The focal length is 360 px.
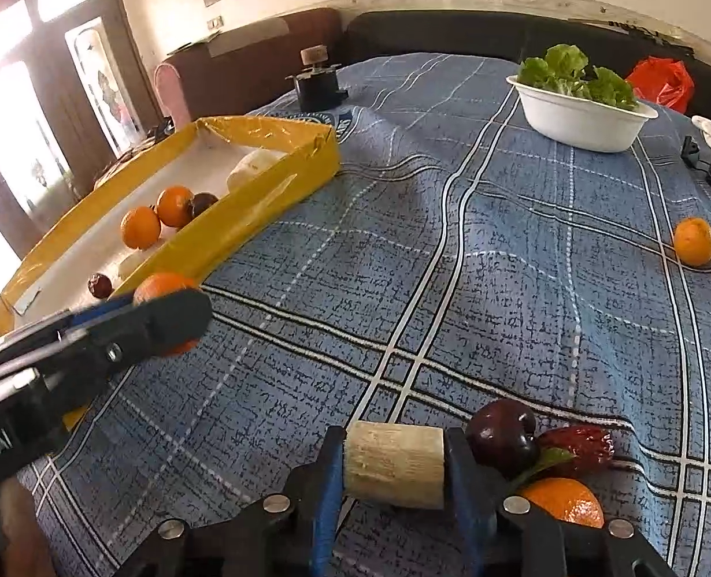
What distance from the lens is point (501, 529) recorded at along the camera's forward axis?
0.062m

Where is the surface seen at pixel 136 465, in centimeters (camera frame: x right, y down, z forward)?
(-11.5, 8.3, 13.9)

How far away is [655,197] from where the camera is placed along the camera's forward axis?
0.209 meters

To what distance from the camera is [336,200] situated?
10.19 inches

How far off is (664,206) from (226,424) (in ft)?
1.110

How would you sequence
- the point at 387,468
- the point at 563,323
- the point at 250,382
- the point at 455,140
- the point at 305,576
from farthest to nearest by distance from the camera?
the point at 455,140, the point at 250,382, the point at 563,323, the point at 387,468, the point at 305,576

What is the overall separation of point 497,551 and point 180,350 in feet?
0.367

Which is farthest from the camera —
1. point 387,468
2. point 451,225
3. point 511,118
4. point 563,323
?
point 511,118

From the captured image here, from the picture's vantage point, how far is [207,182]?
32.5 centimetres

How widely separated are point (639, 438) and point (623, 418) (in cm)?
2.0

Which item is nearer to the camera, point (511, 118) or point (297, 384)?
point (297, 384)

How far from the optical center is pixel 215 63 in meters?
1.103

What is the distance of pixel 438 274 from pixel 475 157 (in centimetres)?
14.0

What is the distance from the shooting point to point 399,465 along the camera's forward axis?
0.099 m

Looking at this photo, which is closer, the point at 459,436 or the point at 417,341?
the point at 459,436

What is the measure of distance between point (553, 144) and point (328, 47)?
164.4 cm

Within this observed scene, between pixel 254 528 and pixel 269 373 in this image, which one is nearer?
pixel 254 528

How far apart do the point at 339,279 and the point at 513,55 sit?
1.442 m

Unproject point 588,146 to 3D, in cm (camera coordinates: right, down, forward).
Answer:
(20.3, -13.8, 25.3)

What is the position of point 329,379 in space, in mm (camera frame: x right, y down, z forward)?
(-12, 40, 156)

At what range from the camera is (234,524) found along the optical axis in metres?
0.064

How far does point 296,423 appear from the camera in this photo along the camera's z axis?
5.67 inches

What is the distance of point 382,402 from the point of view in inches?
5.66
